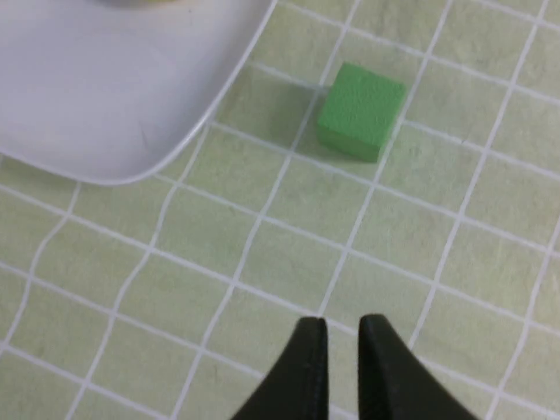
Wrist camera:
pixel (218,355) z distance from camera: 27.6 cm
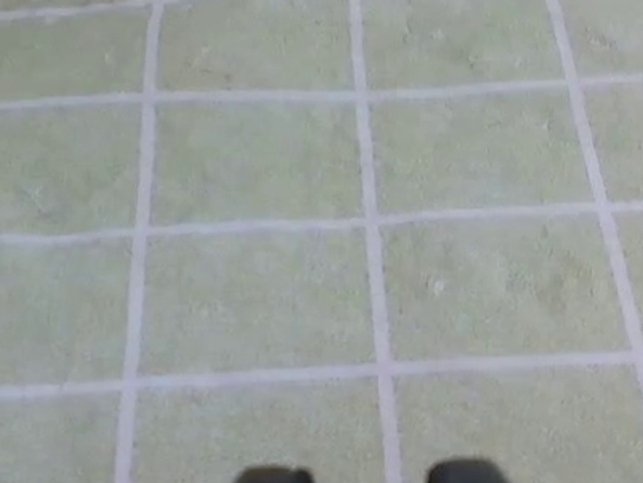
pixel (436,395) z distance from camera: 27.5 cm
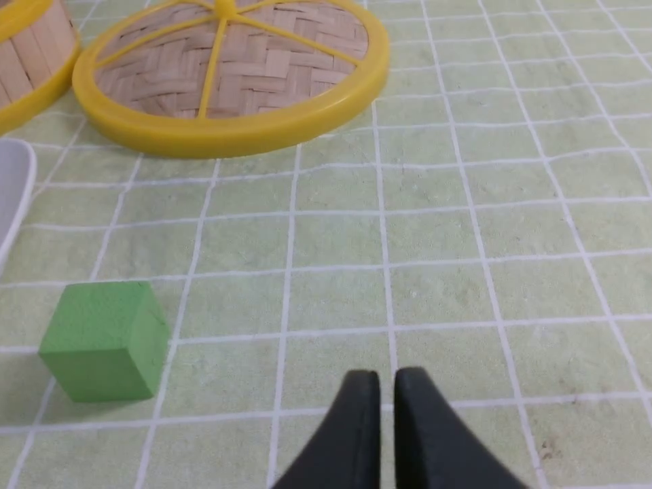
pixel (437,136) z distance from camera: 38.8 cm
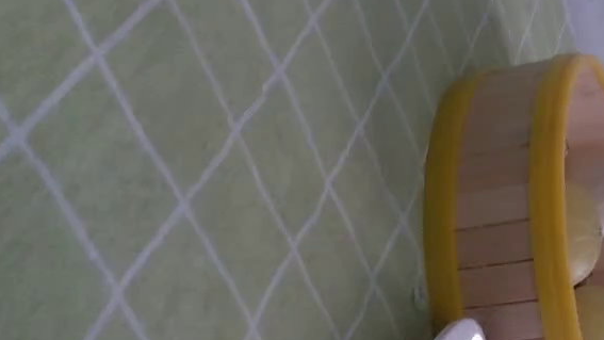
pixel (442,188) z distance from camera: 45.3 cm
